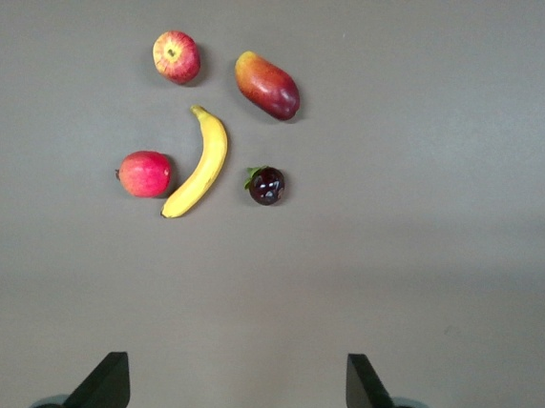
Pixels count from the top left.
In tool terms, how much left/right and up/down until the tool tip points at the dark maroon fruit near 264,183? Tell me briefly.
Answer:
16 millimeters to the right and 102 millimeters up, roughly.
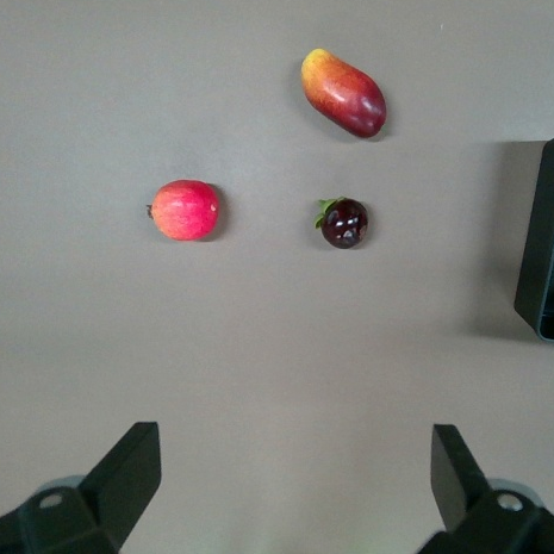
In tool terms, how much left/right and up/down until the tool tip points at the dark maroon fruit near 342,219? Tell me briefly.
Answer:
31 millimeters to the right and 91 millimeters up, roughly.
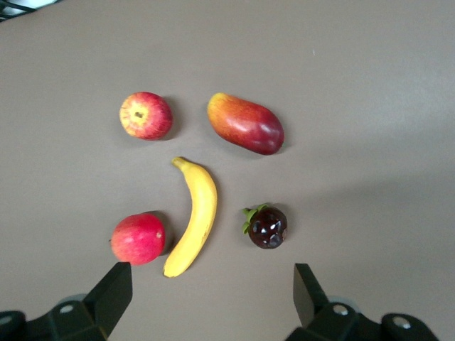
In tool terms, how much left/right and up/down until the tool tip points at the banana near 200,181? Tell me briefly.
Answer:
34 millimeters to the left and 29 millimeters up, roughly.
